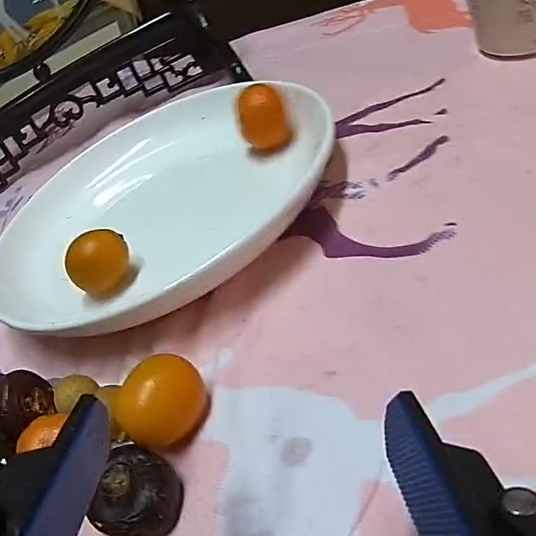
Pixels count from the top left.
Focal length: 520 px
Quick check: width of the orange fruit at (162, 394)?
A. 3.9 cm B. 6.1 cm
A
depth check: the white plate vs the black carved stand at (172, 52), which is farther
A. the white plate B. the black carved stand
B
